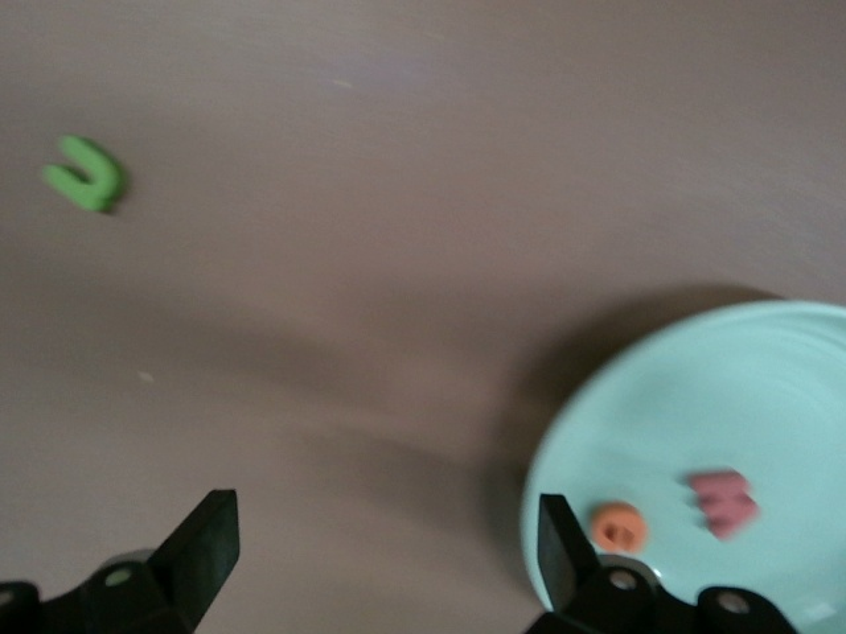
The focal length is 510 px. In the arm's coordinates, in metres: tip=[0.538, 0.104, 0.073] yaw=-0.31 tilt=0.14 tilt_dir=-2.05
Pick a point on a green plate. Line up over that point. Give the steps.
Green plate: at (740, 385)
Going straight down, the gripper lands at: (405, 402)
Offset right in the image ≈ 0.151 m
Offset up in the image ≈ 0.011 m
Image right, in the arm's axes = (cos(yaw), sin(yaw)) = (cos(-0.31), sin(-0.31)) = (0.952, -0.305)
Image up, in the arm's axes = (-sin(yaw), cos(yaw)) = (0.305, 0.952)
Move = offset right × image right + offset up × image up = 0.151 × (0.952, -0.305) + 0.011 × (0.305, 0.952) = (0.147, -0.036) m
Target = tip + move = (0.538, 0.104) + (0.147, -0.036) = (0.685, 0.068) m
Length of the move = √(0.147² + (-0.036)²) = 0.151 m
Lined up before moving (within 0.02 m)? 0.151 ≥ 0.02, so no
